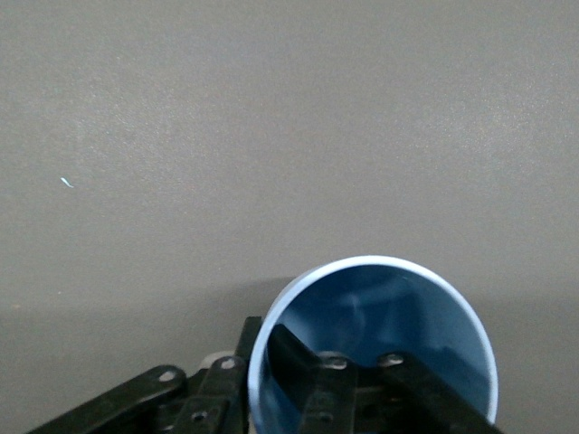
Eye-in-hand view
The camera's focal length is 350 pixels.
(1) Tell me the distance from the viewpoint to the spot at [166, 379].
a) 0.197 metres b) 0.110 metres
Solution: b)
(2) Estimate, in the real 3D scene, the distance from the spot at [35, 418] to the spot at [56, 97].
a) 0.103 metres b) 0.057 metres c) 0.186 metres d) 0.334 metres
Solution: c)
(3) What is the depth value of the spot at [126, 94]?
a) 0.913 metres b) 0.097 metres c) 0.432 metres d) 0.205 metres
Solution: d)
